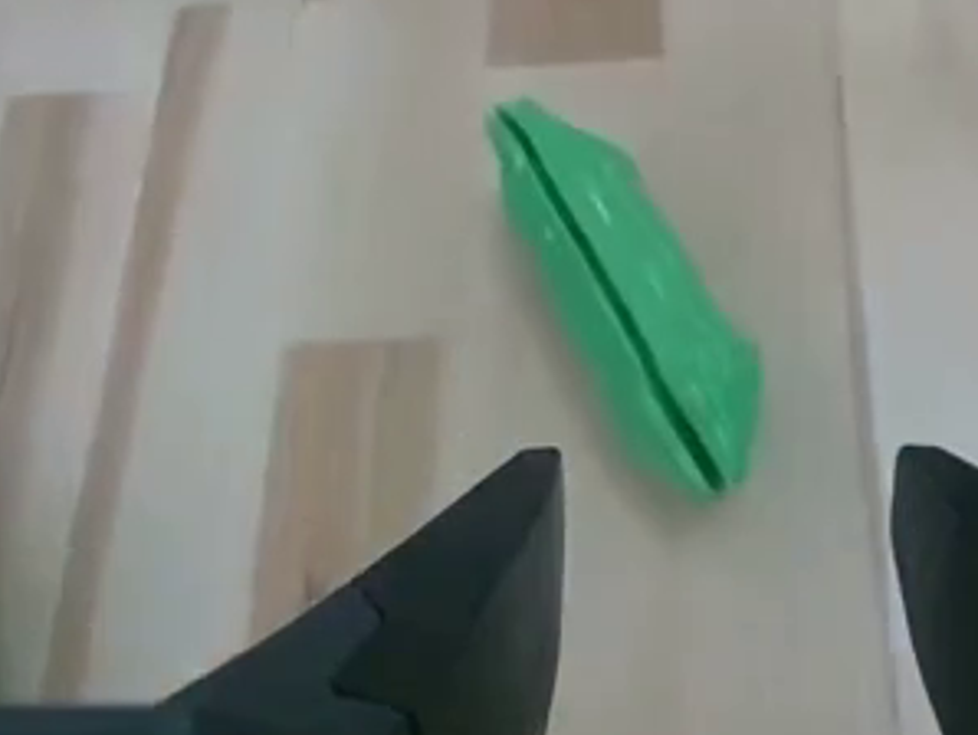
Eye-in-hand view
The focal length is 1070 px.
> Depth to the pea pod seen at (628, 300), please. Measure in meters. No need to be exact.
About 0.22 meters
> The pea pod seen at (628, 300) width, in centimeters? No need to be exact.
About 3 centimeters
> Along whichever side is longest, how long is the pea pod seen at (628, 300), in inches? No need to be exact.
About 4 inches
